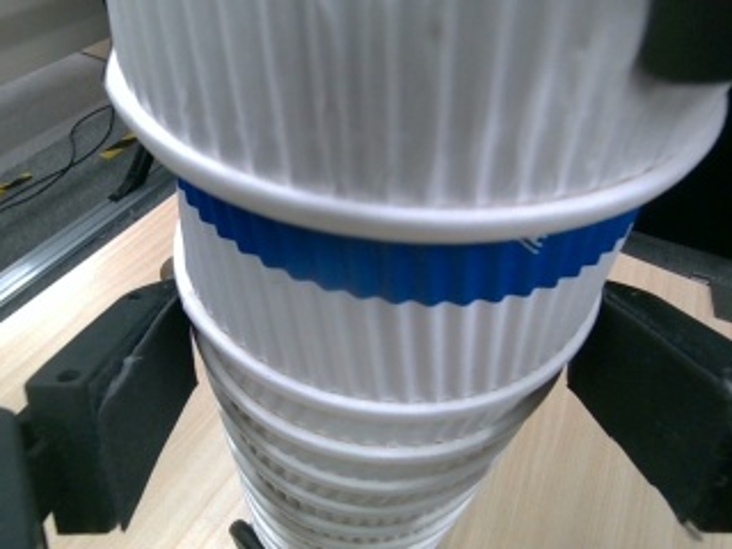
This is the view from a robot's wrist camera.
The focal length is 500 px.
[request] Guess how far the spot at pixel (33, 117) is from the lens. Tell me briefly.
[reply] Roughly 64 inches.
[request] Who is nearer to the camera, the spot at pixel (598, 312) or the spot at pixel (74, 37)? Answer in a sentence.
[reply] It looks like the spot at pixel (598, 312) is nearer.
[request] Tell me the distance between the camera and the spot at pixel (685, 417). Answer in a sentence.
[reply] That's 3 inches.
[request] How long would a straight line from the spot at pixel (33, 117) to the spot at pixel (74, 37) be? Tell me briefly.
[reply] Roughly 12 inches in a straight line.
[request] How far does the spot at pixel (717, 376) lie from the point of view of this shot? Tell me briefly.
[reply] Depth: 3 inches.
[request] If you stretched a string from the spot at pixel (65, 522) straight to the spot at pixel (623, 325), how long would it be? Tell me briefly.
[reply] Best guess: 4 inches.
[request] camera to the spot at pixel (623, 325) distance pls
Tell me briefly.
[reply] 3 inches or so.
